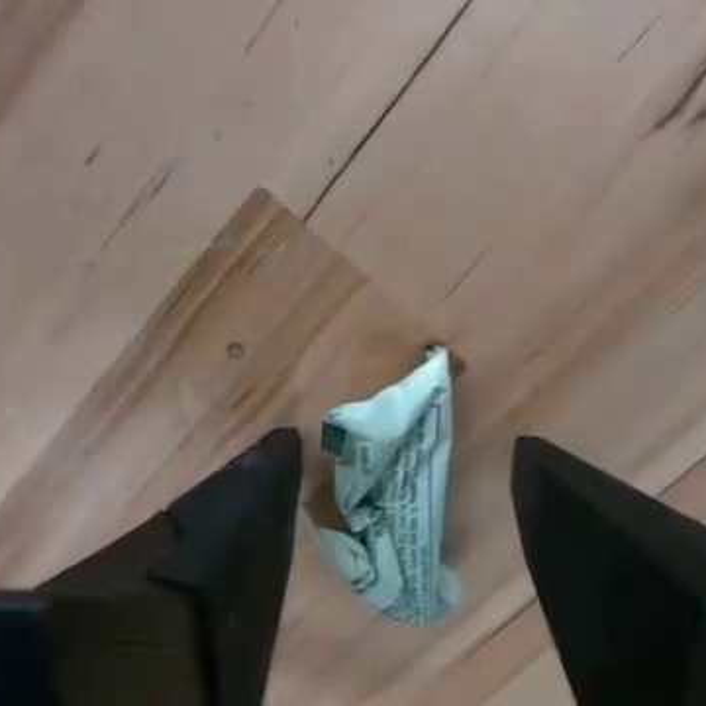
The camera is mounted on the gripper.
fingers to the pale green packet @ (387, 432) how far
Answer in cm.

~2.2 cm

